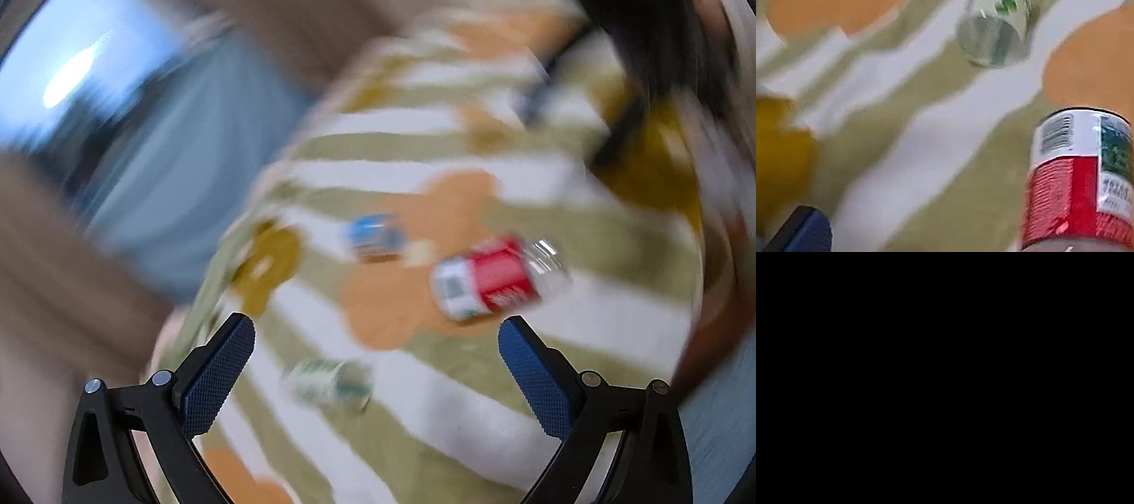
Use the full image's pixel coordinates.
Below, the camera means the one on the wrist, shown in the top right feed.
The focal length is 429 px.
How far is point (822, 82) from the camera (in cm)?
45.7
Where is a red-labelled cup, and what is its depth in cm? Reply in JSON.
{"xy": [1080, 212], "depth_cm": 21.7}
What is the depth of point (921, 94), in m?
0.391
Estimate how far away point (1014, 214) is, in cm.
27.5
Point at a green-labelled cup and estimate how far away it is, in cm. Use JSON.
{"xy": [997, 22], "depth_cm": 37.1}
